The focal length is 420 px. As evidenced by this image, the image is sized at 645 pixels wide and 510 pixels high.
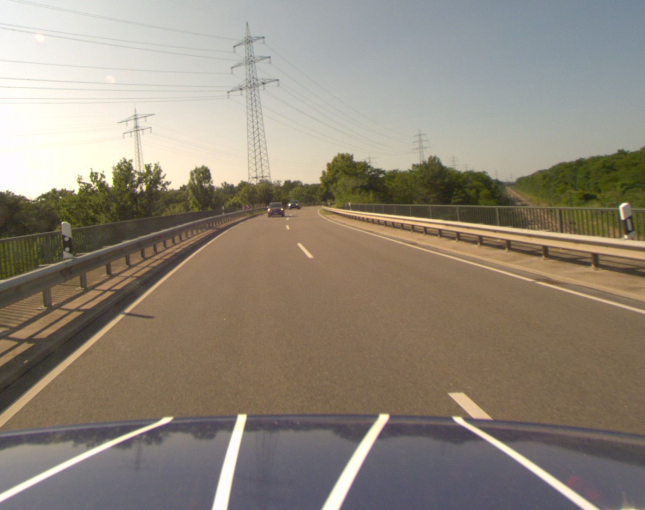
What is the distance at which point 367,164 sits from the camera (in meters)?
60.9

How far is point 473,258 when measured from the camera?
12889mm

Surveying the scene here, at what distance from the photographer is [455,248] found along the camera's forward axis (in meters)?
15.0

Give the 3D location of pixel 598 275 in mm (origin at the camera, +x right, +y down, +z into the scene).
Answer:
(4853, 307, 8854)

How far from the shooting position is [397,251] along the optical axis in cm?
1545

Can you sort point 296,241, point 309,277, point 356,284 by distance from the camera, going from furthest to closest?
point 296,241, point 309,277, point 356,284

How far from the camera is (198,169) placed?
51.1m

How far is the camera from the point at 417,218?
20064mm

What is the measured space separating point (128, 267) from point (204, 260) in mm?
2672

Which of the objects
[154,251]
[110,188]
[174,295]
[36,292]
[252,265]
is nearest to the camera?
[36,292]

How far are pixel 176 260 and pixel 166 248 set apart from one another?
243 cm

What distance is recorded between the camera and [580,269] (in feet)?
33.9

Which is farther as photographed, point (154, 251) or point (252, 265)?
point (154, 251)

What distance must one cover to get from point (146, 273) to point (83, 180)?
63.3 ft

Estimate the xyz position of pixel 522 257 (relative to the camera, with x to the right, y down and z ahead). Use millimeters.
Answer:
(5088, -1, 12392)

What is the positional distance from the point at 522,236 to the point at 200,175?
44629 mm

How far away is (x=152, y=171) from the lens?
23922 mm

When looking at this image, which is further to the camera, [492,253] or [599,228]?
[492,253]

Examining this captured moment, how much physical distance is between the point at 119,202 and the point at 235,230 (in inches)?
270

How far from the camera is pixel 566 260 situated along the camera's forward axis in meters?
9.08

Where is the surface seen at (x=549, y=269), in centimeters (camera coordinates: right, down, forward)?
(465, 23, 1013)

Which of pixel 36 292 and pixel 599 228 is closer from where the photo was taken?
pixel 36 292

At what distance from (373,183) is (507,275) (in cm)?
5280
